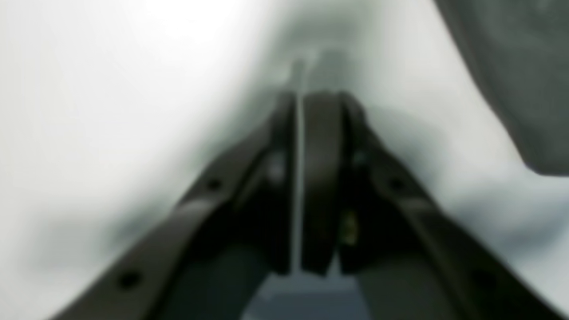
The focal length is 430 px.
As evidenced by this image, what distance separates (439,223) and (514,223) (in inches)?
4.14

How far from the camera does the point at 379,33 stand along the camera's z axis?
0.128 m

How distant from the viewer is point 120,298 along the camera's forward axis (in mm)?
62

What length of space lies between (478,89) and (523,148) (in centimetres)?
2.8

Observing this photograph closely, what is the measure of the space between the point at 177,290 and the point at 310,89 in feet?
0.273

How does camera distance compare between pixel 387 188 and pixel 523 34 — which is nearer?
pixel 387 188

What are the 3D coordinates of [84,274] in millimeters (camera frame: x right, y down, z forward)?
(-70, 40, 159)

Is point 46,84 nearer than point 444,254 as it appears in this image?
No

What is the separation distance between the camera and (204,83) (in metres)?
0.133

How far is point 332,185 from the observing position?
95 millimetres

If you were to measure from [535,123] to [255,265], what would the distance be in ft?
0.345

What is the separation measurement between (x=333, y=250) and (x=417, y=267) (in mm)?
31

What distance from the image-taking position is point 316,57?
0.428 feet

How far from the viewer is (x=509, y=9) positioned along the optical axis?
0.125 metres

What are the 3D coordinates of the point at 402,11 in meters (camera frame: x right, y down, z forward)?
(0.035, -0.044, 0.126)

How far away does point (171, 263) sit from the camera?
0.225 feet

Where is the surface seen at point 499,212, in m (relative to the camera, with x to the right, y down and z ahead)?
(0.080, 0.020, 0.156)

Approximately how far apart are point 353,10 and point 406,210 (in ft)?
0.235

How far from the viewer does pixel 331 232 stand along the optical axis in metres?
0.098

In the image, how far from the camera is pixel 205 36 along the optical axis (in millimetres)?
127
